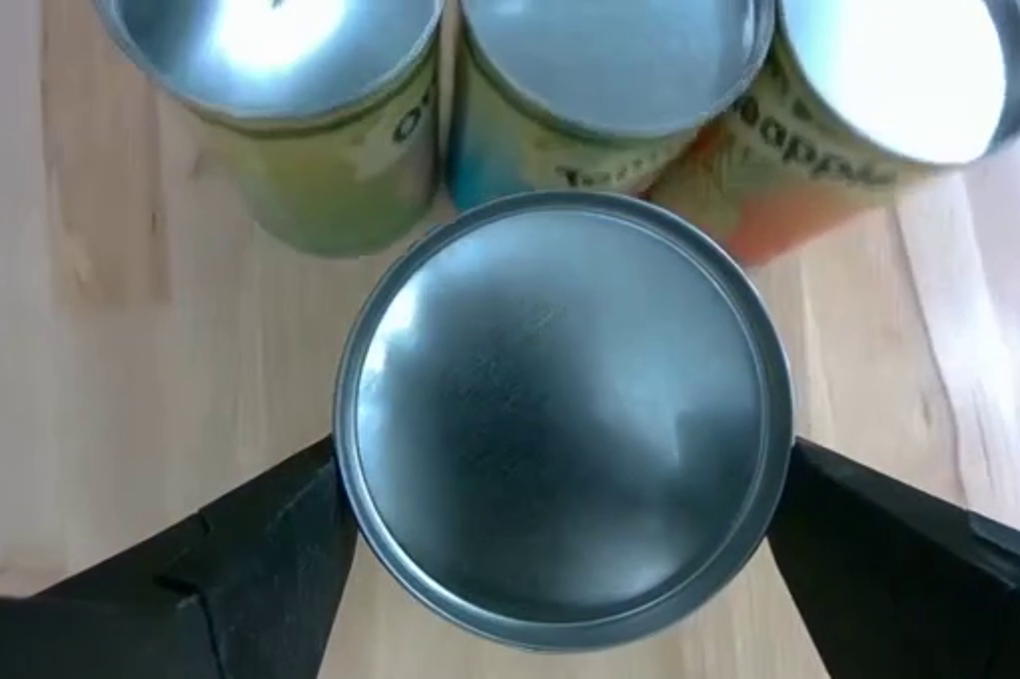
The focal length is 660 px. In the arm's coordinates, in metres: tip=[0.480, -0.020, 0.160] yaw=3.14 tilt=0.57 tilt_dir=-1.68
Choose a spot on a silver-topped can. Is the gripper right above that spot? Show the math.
Silver-topped can: at (300, 72)
Going straight down, the gripper lands at: (576, 467)
Error right in the picture ≈ -0.052 m
Error up in the picture ≈ 0.074 m
Picture right, in the arm's axes = (cos(yaw), sin(yaw)) = (cos(3.14), sin(3.14)) = (-1.000, 0.002)
Picture up, in the arm's axes = (-sin(yaw), cos(yaw)) = (-0.002, -1.000)
Move = error right × picture right + error up × picture up = -0.052 × (-1.000, 0.002) + 0.074 × (-0.002, -1.000) = (0.052, -0.074) m
Goal = tip + move = (0.480, -0.020) + (0.052, -0.074) = (0.532, -0.094) m
Distance to move = √(0.052² + (-0.074)²) = 0.090 m
Lined up (within 0.02 m)? 0.090 ≥ 0.02, so no
